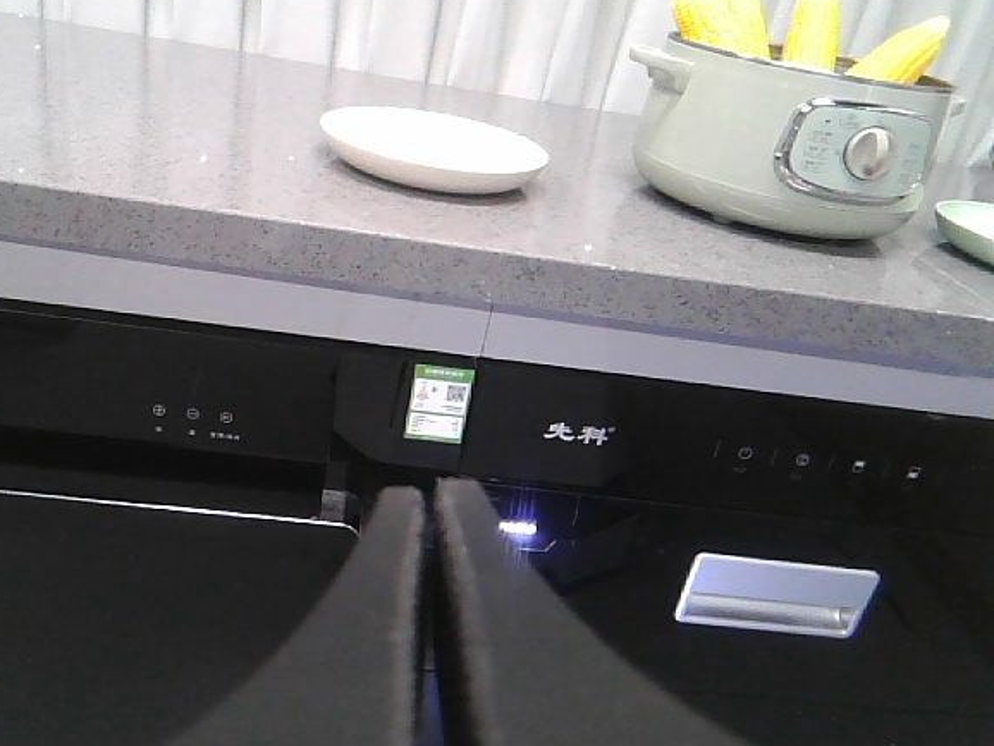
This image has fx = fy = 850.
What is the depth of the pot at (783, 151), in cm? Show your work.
Physical size: about 12.4 cm
Opposite edges: (770, 228), (798, 65)
Size in the image = sqrt((798 - 770)^2 + (228 - 65)^2) = 165 px
Distance = focal length * physical size / size in the image = 850 * 12.4 / 165 = 63.9 cm
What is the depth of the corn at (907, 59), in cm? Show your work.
Physical size: about 4.2 cm
Opposite edges: (890, 36), (919, 75)
Size in the image = sqrt((919 - 890)^2 + (75 - 36)^2) = 49 px
Distance = focal length * physical size / size in the image = 850 * 4.2 / 49 = 72.9 cm
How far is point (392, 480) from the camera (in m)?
0.666
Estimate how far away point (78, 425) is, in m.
0.630
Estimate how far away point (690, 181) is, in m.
0.704
